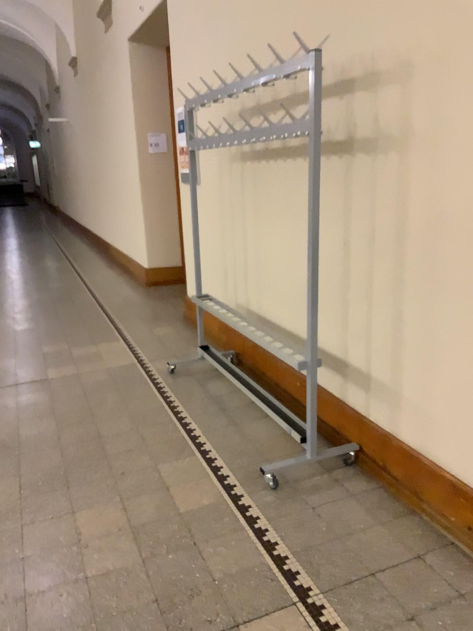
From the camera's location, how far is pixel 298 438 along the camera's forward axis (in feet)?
8.45

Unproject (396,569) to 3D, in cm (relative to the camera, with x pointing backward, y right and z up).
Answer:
(-181, 55, -89)

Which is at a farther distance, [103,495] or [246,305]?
[246,305]

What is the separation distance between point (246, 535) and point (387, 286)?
3.69ft

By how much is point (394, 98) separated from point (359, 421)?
1390 mm

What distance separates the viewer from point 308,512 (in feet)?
6.94

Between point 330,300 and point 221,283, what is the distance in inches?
61.9

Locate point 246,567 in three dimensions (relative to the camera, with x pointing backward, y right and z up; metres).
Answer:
(-1.84, 0.04, -0.90)

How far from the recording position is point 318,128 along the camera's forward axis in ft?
6.93

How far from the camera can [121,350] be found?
4.04 meters

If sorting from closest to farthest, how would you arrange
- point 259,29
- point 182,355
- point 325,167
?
point 325,167
point 259,29
point 182,355

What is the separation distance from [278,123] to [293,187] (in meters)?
0.52

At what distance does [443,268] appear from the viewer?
1.86 meters

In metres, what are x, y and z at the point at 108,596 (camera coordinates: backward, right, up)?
(-1.74, -0.42, -0.95)

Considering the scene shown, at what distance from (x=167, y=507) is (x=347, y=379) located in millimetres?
1018

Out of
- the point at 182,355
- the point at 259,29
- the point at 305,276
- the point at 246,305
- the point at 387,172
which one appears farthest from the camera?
the point at 182,355

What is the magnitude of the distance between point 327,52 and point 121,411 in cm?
216

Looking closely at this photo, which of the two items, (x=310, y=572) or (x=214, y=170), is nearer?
(x=310, y=572)

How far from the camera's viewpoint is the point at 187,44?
13.2 feet

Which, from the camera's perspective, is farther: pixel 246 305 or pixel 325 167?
pixel 246 305

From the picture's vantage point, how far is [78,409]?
310 centimetres

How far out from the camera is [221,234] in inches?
154

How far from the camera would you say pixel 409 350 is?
2.10 m
